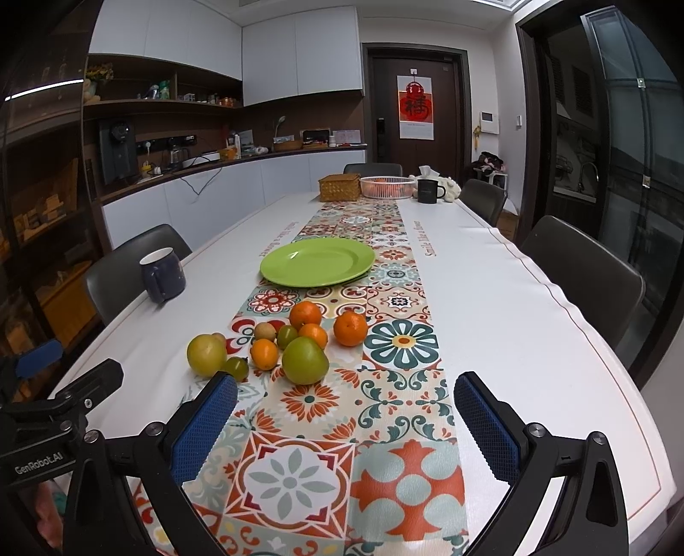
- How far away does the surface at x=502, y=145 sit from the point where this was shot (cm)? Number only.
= 178.9
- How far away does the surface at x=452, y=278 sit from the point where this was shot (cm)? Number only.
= 45.0
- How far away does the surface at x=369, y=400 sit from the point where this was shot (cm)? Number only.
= 24.4
